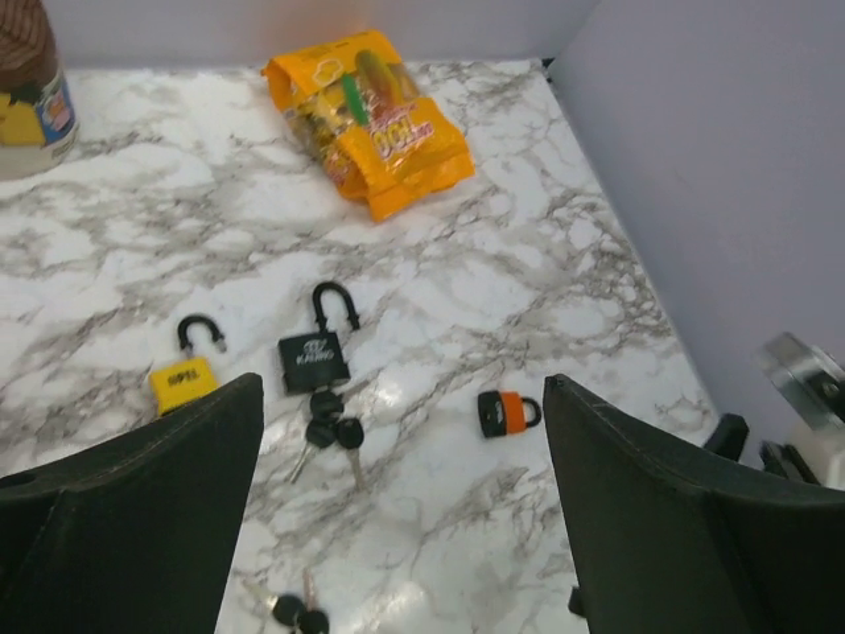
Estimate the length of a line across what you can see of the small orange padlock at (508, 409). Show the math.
Physical span ≈ 4.1 cm
Opposite edges: (505, 391), (513, 433)
Span in the image = √((513 - 505)² + (433 - 391)²) = 43 px
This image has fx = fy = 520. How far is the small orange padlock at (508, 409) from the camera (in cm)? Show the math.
Depth = focal length × physical span / span in the image = 520 × 4.1 / 43 = 49.6 cm
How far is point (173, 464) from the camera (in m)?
0.096
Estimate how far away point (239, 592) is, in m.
0.393
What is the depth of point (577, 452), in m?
0.118
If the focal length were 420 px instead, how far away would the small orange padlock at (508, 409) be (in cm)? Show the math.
Depth = focal length × physical span / span in the image = 420 × 4.1 / 43 = 40.0 cm
